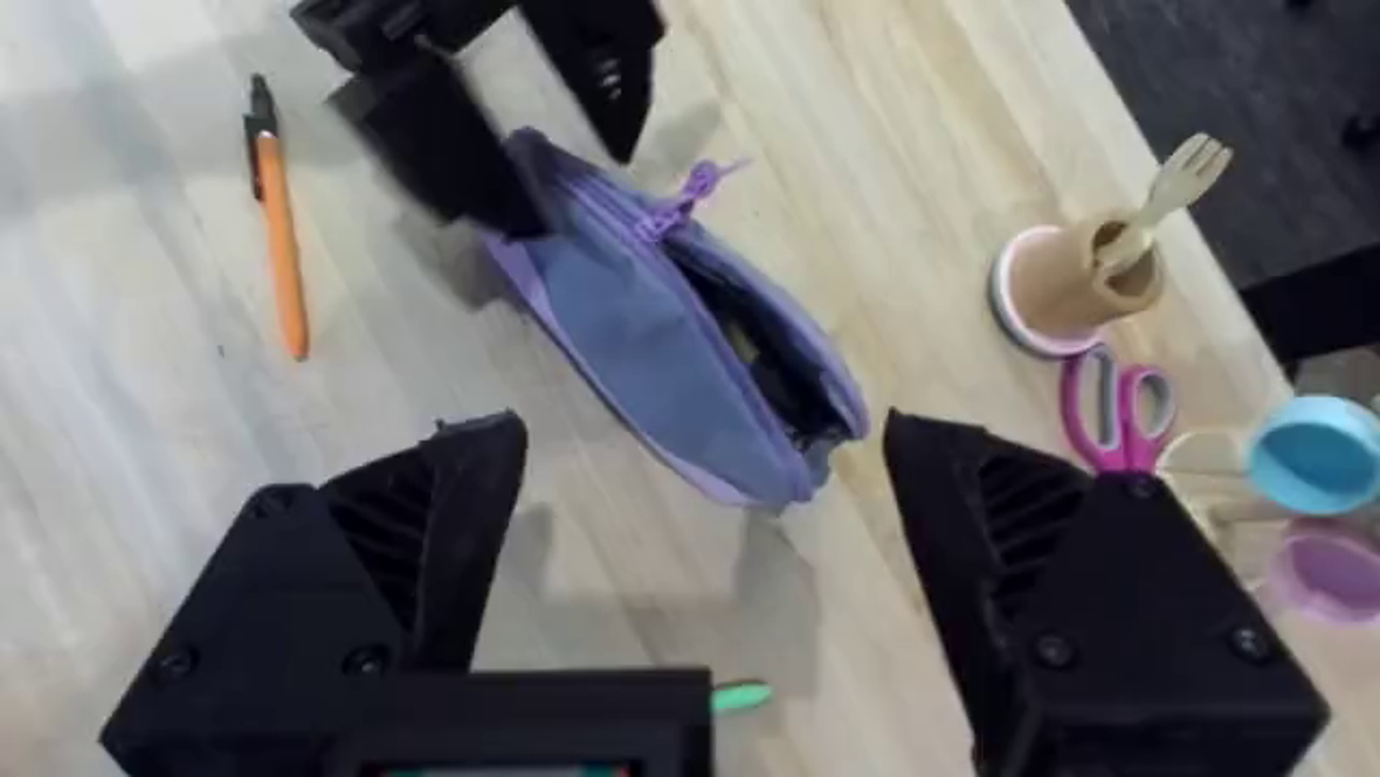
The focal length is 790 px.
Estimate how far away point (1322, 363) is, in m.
1.453
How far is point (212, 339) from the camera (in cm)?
37.3
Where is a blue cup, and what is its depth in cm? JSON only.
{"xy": [1305, 452], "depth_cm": 39.9}
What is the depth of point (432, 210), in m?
0.311
